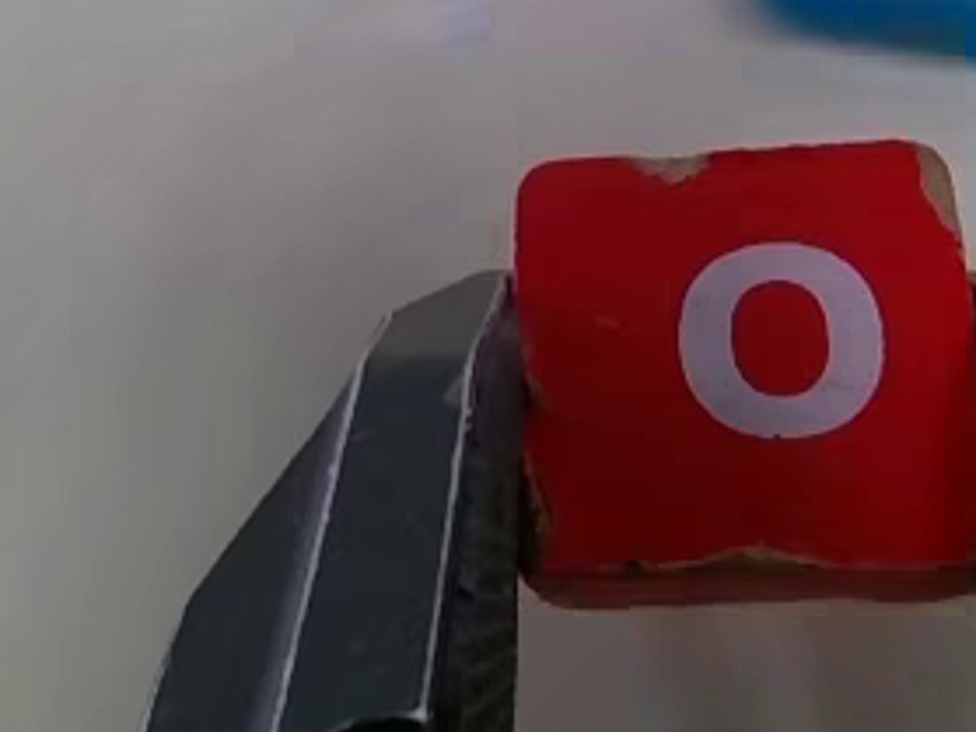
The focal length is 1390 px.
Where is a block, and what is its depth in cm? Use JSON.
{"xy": [753, 425], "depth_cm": 9.2}
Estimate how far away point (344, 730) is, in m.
0.060
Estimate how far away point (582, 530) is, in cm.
9.1
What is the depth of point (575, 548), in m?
0.090
